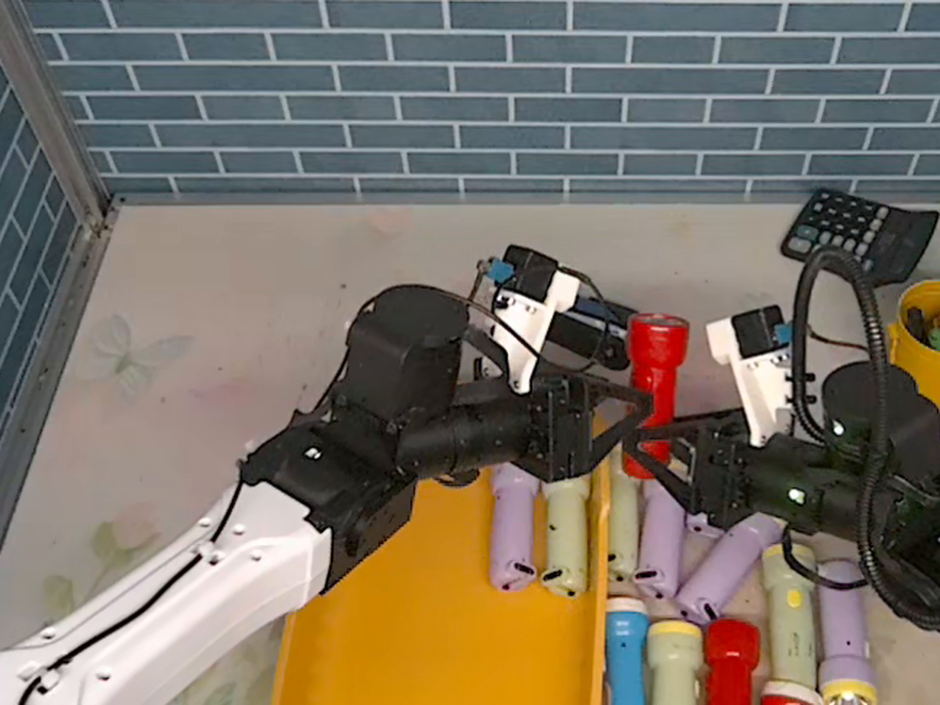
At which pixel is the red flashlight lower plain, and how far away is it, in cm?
(728, 675), 86.3 cm
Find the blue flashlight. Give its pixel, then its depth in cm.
(630, 620), 88.2 cm
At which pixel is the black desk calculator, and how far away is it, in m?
(866, 240), 1.177 m
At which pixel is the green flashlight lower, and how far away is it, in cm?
(673, 647), 86.5 cm
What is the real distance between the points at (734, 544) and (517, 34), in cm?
55.7
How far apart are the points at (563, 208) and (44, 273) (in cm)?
58.8
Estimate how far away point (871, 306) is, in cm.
58.9
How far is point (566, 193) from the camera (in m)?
1.287
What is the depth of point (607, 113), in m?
1.196
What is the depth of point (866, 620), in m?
0.905
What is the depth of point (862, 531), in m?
0.640
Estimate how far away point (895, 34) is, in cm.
111.0
